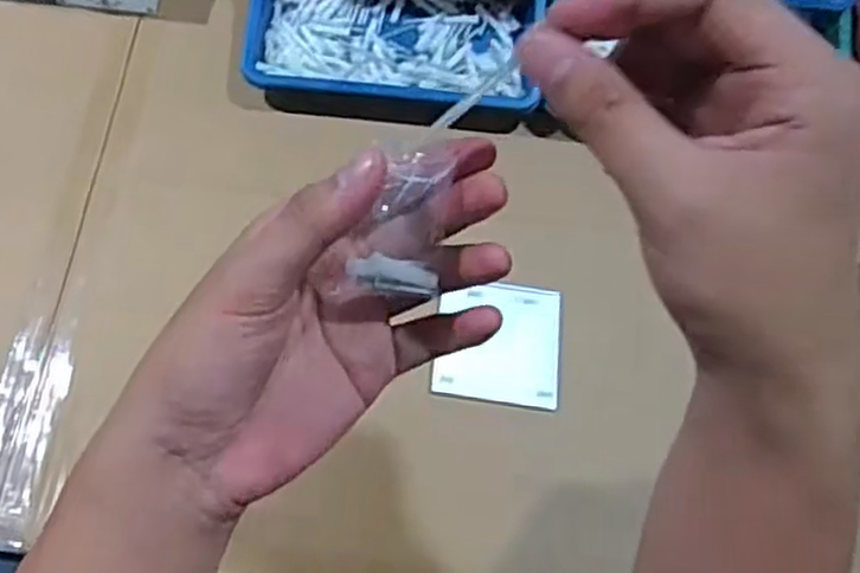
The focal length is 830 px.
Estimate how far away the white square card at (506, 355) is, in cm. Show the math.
Endpoints: (431, 366), (560, 366)
True span ≈ 9.2 cm
Apparent span = 560 - 431 = 129 px
Distance from the camera = focal length * true span / apparent span = 830 * 9.2 / 129 = 59.2 cm
